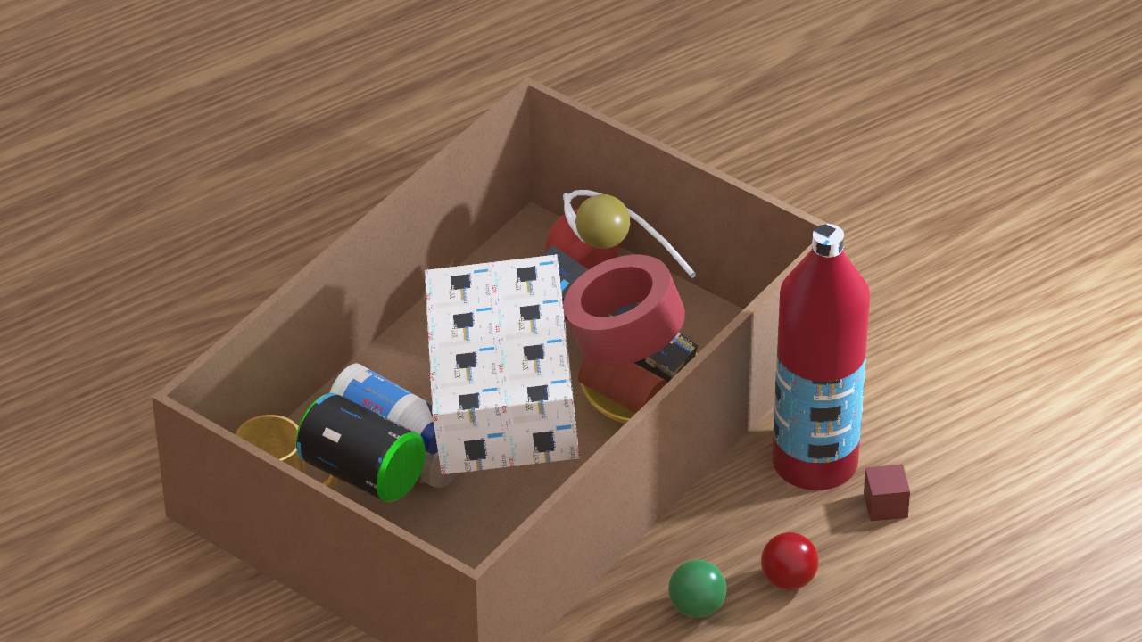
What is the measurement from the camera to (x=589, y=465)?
140.00 inches

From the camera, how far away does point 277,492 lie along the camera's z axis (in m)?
3.581

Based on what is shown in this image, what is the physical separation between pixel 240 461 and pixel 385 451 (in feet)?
0.460

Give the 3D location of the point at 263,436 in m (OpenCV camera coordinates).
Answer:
(-0.308, 0.116, 3.735)

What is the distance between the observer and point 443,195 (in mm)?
3909

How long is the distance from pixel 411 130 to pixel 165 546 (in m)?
0.668

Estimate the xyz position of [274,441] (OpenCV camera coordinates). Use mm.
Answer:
(-298, 121, 3742)

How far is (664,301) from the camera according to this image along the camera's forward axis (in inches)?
145.52

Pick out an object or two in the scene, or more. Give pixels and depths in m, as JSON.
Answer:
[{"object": "ball", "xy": [697, 588], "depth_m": 3.603}]

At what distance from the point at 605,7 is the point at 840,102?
1.032ft

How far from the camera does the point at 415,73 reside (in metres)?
4.236

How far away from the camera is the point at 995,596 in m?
3.661

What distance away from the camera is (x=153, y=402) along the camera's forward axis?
3.628m

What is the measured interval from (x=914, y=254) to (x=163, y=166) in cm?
83.3

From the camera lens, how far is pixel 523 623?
3.576m

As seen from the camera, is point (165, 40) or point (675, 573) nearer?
point (675, 573)

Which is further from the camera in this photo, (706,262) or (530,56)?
(530,56)

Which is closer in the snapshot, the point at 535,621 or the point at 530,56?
the point at 535,621
